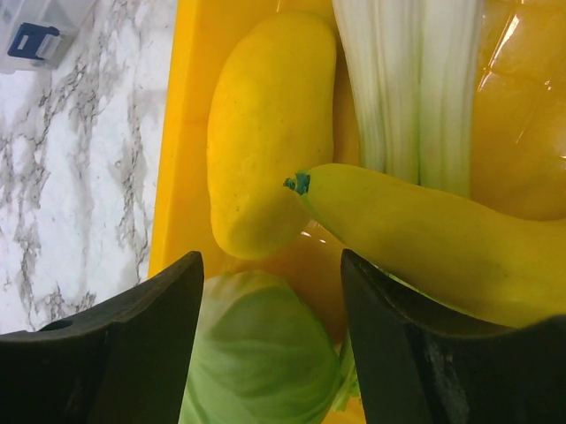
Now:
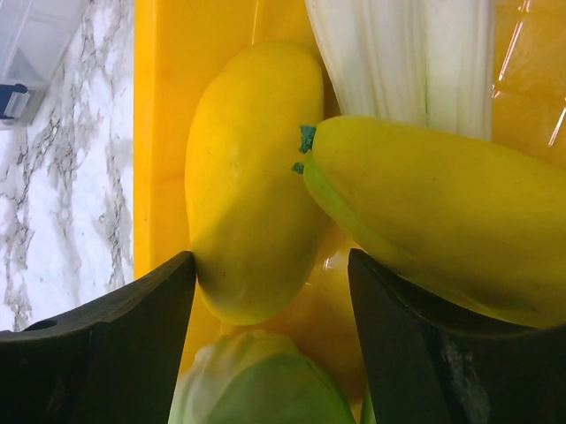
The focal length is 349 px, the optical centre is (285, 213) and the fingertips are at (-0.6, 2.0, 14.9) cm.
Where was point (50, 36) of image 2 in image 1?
out of view
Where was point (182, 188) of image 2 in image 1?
[205, 134]
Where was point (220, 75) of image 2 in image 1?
[248, 37]
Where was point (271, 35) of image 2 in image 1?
[294, 5]
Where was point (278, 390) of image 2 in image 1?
[271, 314]
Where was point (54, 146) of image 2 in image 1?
[77, 91]
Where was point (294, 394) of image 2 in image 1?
[285, 319]
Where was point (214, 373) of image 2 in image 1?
[218, 297]
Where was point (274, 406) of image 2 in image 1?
[267, 326]
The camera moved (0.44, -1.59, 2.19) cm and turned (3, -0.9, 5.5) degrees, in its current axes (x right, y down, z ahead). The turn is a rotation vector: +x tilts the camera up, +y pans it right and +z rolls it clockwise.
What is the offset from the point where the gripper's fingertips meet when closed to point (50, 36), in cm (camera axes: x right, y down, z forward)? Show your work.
Same point in image 1: out of view, so can't triangulate
Depth: about 20.8 cm
Right of the camera: about -14.2 cm
Down from the camera: about -10.8 cm
Offset = (right, down, depth) - fingertips = (-14.2, -10.8, 20.8) - (-0.6, 2.0, 14.9) = (-13.6, -12.8, 5.9) cm
Between the fingers? no
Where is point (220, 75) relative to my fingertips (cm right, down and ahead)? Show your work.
Same point in image 1: (248, 37)
Lens distortion: small
With the camera's turn undone = (248, 37) rotated by (-3, 0.9, -5.5) degrees = (239, 64)
Shift in x = 239 - 220 = 19 px
Pixels from centre = 239 - 285 = -46 px
Depth = (focal length * move right - pixels from centre * move ahead) / shift = (349 * 0.44 - (-46) * 2.19) / 19 = (153.56 - (-100.74)) / 19 = 254.3 / 19 = 13.4 cm
Right of the camera = (x - centre x) * depth / focal length = (220 - 285) * 13.4 / 349 = -2.5 cm
Down from the camera = (y - centre y) * depth / focal length = (75 - 213) * 13.4 / 349 = -5.3 cm
Offset = (right, down, depth) - fingertips = (-2.5, -5.3, 13.4) - (-0.6, 2.0, 14.9) = (-1.9, -7.3, -1.5) cm
Between the fingers? no
